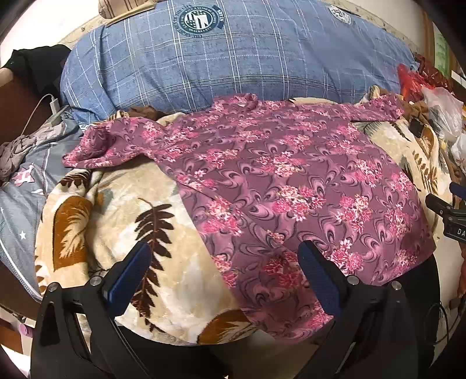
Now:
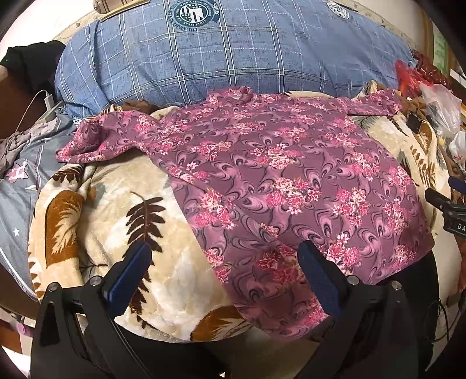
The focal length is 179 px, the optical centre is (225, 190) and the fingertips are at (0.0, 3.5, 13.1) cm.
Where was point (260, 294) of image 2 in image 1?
[266, 297]
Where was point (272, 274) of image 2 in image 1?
[277, 279]
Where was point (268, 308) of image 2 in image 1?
[274, 311]
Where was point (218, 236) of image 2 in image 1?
[226, 242]
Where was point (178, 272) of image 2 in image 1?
[187, 277]
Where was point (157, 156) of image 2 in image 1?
[165, 163]
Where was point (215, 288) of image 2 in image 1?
[223, 292]
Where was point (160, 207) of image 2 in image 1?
[168, 214]
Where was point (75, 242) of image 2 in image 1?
[84, 247]
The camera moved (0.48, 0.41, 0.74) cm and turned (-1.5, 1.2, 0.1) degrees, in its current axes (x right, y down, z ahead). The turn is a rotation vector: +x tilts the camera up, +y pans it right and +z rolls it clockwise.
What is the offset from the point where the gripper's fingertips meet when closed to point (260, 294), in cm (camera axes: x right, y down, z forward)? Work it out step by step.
Match in image 1: (266, 297)
Lens distortion: too large to triangulate
Depth by eye ≈ 16.4 cm
Right of the camera ≈ 3.7 cm
Down from the camera ≈ 10.9 cm
From the fingertips = (right, down, depth) - fingertips = (3.7, 10.9, 16.4) - (0.0, 3.5, 13.1) = (3.7, 7.4, 3.3) cm
Between the fingers? no
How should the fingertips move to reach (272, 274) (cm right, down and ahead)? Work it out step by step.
Match in image 1: (277, 279)
Lens distortion: too large to triangulate
Depth by eye ≈ 17.1 cm
Right of the camera ≈ 4.9 cm
Down from the camera ≈ 8.9 cm
From the fingertips = (right, down, depth) - fingertips = (4.9, 8.9, 17.1) - (0.0, 3.5, 13.1) = (4.9, 5.4, 4.0) cm
Between the fingers? no
